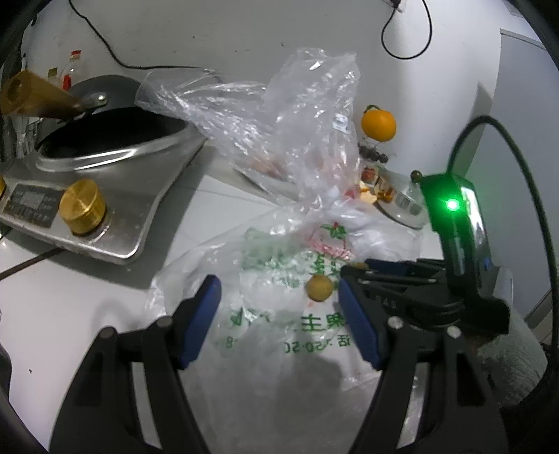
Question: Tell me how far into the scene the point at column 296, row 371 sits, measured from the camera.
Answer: 5 in

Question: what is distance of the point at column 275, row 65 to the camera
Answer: 17 in

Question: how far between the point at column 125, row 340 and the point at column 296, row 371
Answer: 5 in

